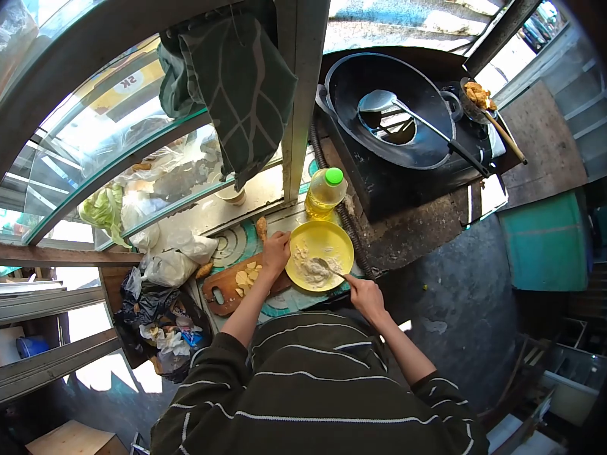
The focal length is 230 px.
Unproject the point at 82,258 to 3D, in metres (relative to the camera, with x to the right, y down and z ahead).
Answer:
(-0.417, 0.055, 0.289)

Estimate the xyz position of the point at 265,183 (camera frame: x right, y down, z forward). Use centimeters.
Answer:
(-9.8, -11.6, 59.8)

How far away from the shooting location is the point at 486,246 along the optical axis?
1441mm

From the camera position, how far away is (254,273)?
579mm

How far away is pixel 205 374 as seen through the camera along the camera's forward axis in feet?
0.816

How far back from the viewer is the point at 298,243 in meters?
0.610

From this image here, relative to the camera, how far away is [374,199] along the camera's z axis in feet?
1.887

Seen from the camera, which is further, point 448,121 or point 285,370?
point 448,121

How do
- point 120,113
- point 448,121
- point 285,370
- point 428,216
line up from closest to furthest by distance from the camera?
point 285,370 → point 120,113 → point 448,121 → point 428,216

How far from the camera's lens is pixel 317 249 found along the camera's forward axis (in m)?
0.612

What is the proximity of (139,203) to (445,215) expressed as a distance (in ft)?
3.022

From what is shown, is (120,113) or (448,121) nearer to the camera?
(120,113)

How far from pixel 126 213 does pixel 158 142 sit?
44.3cm

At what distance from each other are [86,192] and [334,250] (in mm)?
553

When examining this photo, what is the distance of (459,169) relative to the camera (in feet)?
2.006

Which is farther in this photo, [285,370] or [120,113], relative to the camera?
[120,113]

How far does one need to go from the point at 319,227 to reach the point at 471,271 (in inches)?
60.17

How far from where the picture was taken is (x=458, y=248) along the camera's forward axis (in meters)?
1.408

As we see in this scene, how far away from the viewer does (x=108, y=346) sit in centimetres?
37.1

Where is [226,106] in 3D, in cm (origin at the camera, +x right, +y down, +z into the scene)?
(-4.8, -7.9, 13.1)

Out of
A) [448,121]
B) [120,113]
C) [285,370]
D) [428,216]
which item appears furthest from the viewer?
[428,216]

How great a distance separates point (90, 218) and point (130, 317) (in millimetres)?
252

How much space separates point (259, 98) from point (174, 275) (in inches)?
20.32
